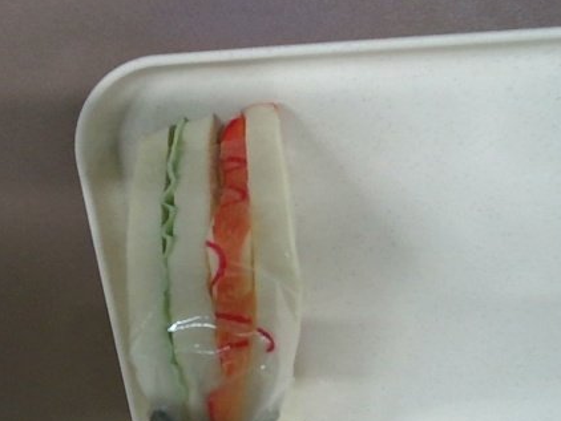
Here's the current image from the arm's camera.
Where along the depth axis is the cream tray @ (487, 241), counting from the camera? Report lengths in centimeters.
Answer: Somewhere near 19.4 cm.
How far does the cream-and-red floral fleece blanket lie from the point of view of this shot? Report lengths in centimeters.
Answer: I can't find the cream-and-red floral fleece blanket in this picture.
